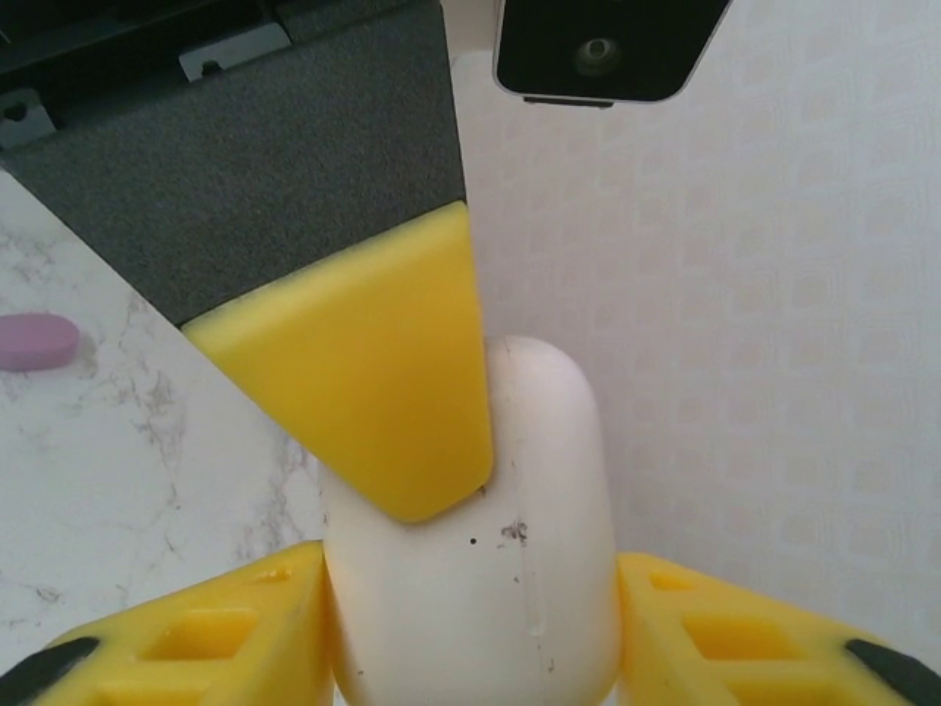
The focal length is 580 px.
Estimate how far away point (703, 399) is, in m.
0.522
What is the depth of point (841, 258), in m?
0.443
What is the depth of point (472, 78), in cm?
74.4
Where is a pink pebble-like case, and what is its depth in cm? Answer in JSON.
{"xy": [37, 341], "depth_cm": 42.6}
